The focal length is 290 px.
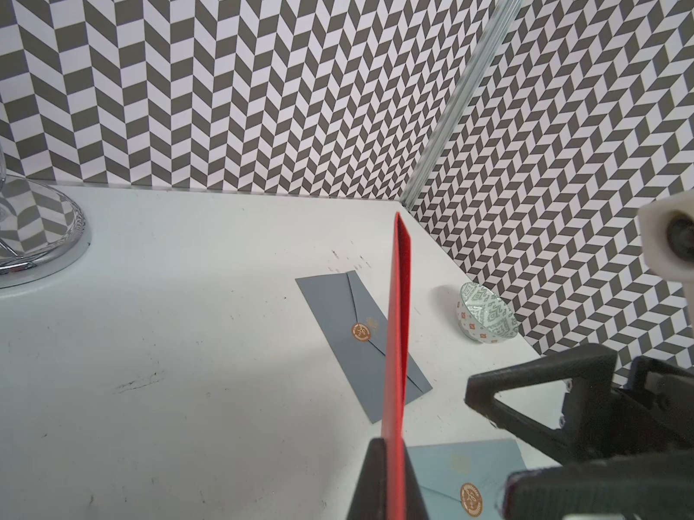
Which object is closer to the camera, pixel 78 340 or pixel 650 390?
pixel 650 390

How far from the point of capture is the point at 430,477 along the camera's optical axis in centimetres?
30.1

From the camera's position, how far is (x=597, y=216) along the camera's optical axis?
50.6 centimetres

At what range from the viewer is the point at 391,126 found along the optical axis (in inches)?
25.71

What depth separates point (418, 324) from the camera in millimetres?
475

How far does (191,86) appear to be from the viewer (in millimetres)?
429

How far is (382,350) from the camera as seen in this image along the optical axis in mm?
405

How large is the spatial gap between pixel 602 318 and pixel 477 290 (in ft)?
0.808

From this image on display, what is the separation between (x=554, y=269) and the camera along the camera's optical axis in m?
0.565

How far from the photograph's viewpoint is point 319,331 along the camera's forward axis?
39.2 centimetres

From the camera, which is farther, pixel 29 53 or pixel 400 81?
pixel 400 81

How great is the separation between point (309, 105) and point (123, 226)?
33.3 centimetres

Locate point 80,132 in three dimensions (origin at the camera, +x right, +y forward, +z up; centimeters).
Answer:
(-32.7, 40.1, 14.5)

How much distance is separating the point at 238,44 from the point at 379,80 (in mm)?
255

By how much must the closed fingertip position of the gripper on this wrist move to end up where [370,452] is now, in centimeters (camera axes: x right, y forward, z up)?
(-0.2, -1.1, 0.4)

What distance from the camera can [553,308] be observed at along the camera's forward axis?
1.882 ft

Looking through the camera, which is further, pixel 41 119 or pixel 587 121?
pixel 587 121

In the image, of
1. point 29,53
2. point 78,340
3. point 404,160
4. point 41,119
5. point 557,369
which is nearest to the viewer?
point 557,369

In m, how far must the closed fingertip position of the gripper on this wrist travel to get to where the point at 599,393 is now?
0.135

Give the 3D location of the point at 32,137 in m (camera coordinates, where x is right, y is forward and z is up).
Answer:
(-0.363, 0.383, 0.131)

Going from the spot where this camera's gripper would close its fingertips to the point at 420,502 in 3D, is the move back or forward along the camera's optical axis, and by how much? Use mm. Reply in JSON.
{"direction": "back", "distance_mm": 31}

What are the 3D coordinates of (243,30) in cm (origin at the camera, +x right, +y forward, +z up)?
(-13.4, 41.8, 28.2)

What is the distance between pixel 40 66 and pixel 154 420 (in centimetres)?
36.8

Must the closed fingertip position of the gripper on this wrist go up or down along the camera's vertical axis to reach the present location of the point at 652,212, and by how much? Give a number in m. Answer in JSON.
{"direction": "up", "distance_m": 0.075}

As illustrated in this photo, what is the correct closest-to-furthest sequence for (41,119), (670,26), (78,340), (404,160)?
1. (78,340)
2. (41,119)
3. (670,26)
4. (404,160)

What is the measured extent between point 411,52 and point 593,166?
0.387 metres

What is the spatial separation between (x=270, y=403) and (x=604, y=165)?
2.120ft
